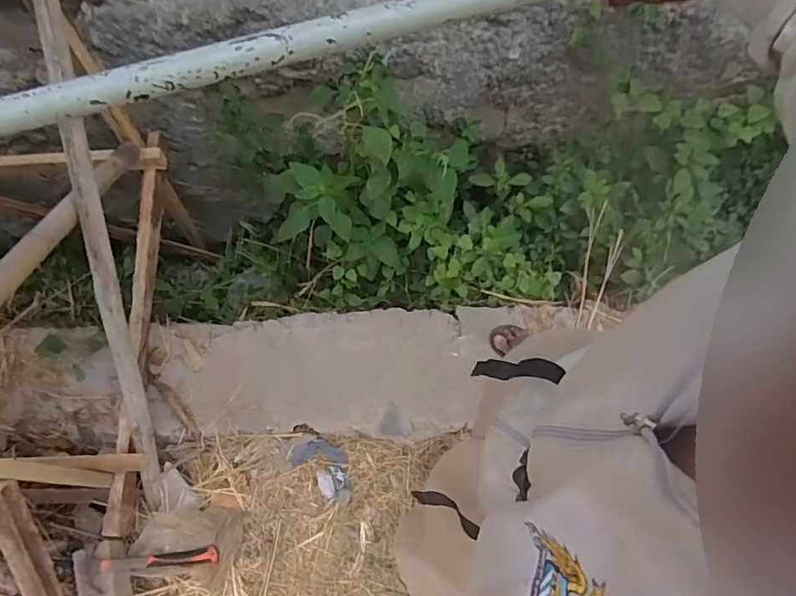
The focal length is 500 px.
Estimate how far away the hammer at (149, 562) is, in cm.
134.4
